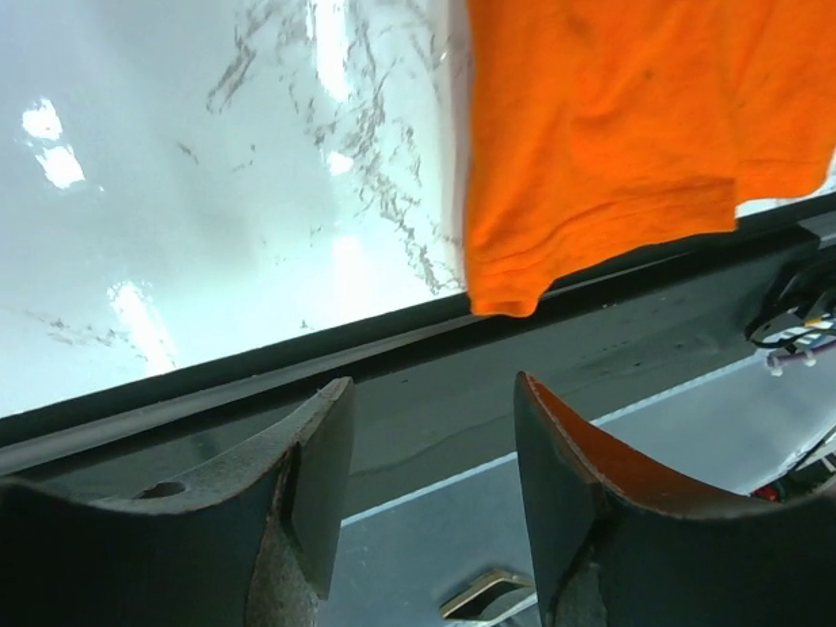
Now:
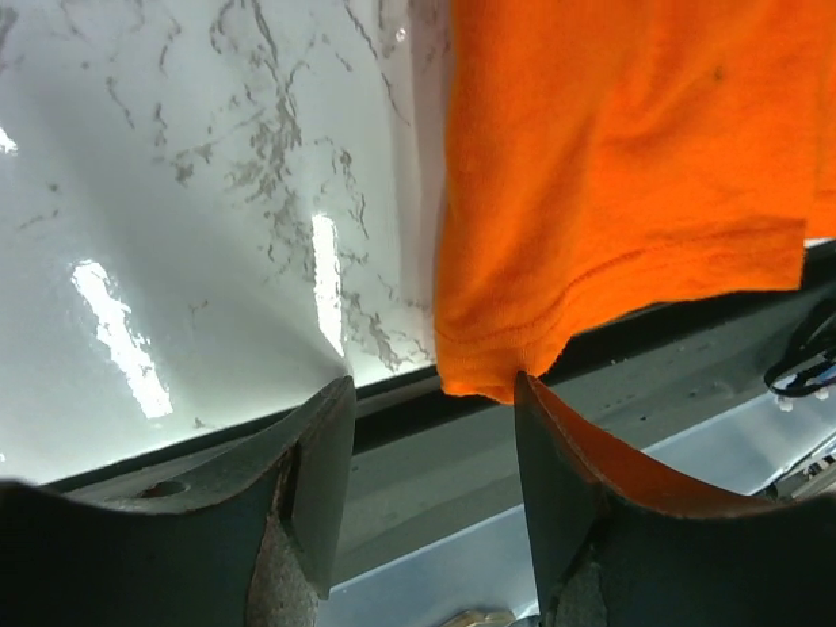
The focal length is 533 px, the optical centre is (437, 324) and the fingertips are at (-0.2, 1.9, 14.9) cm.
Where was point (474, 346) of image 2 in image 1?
[493, 267]
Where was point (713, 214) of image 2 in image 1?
[662, 175]
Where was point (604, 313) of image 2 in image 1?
[589, 252]
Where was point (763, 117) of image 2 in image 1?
[685, 101]
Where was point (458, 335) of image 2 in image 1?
[482, 257]
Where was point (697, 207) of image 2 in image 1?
[649, 169]
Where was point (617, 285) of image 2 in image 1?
[596, 229]
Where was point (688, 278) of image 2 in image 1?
[650, 224]
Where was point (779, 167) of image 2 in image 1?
[704, 137]
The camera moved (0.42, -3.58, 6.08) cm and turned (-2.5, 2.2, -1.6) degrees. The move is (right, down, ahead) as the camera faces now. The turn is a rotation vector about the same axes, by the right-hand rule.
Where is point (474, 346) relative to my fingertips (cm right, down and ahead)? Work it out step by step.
In image 1: (493, 267)
Lens distortion: small
With the camera's turn undone = (493, 267) rotated by (2.5, -2.2, 1.6) degrees = (475, 245)
Disparity in y = 245 - 346 = -101 px
Pixels from centre = 245 - 324 = -79 px
Depth = (focal length * move down - pixels from centre * move ahead) / disparity = (533 * (-3.58) - (-79) * 6.08) / (-101) = (-1908.14 - (-480.32)) / (-101) = -1427.82 / (-101) = 14.1 cm
Right of the camera = (x - centre x) * depth / focal length = (474 - 437) * 14.1 / 533 = 1.0 cm
Down from the camera = (y - centre y) * depth / focal length = (346 - 324) * 14.1 / 533 = 0.6 cm
From the fingertips = (right, down, depth) - fingertips = (1.0, 0.6, 14.1) - (-0.2, 1.9, 14.9) = (1.2, -1.3, -0.8) cm
Between the fingers? maybe
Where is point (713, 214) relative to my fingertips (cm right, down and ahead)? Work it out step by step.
In image 1: (662, 175)
Lens distortion: small
With the camera's turn undone = (662, 175) rotated by (2.5, -2.2, 1.6) degrees = (645, 158)
Disparity in x = 645 - 713 = -68 px
Pixels from centre = 645 - 437 = 208 px
Depth = (focal length * move right - pixels from centre * move ahead) / disparity = (533 * 0.42 - 208 * 6.08) / (-68) = (223.86 - 1264.64) / (-68) = -1040.78 / (-68) = 15.3 cm
Right of the camera = (x - centre x) * depth / focal length = (713 - 437) * 15.3 / 533 = 7.9 cm
Down from the camera = (y - centre y) * depth / focal length = (214 - 324) * 15.3 / 533 = -3.2 cm
From the fingertips = (right, down, depth) - fingertips = (7.9, -3.2, 15.3) - (-0.2, 1.9, 14.9) = (8.1, -5.1, 0.4) cm
Between the fingers? no
